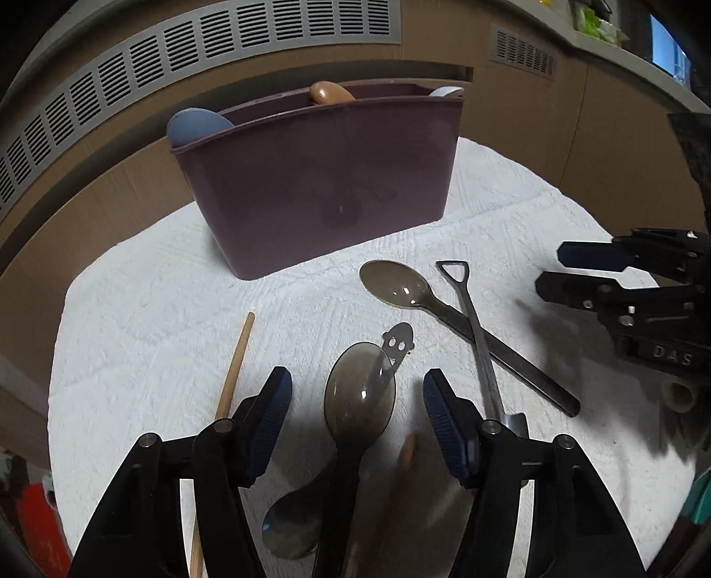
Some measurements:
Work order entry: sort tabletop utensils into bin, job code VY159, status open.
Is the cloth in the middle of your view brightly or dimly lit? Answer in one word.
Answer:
Brightly
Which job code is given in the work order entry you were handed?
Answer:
The job code is VY159.
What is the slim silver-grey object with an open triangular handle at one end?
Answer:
A small shovel-shaped spoon
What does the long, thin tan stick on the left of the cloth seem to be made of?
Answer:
It seems to be made of wood or bamboo.
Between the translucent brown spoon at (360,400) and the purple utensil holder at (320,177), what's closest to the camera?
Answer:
translucent brown spoon
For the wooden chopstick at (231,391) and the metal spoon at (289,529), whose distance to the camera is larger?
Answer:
wooden chopstick
